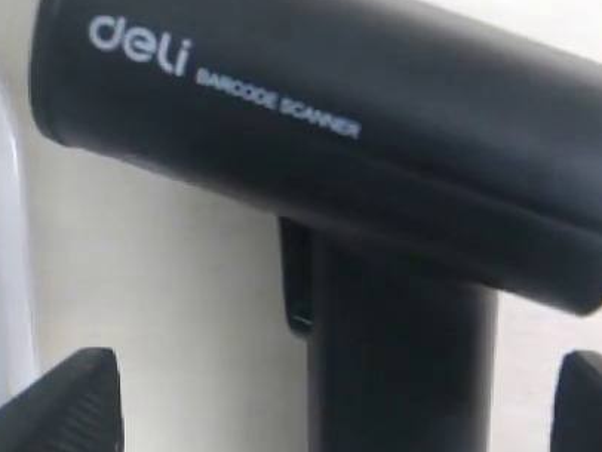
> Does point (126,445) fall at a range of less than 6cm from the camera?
no
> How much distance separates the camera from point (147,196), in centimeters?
It's roughly 18.3cm from the lens.
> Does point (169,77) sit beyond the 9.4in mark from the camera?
no
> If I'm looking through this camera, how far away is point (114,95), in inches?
Around 4.2in.
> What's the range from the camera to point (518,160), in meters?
Roughly 0.101m from the viewpoint.
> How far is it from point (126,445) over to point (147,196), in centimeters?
Roughly 8.4cm in a straight line.
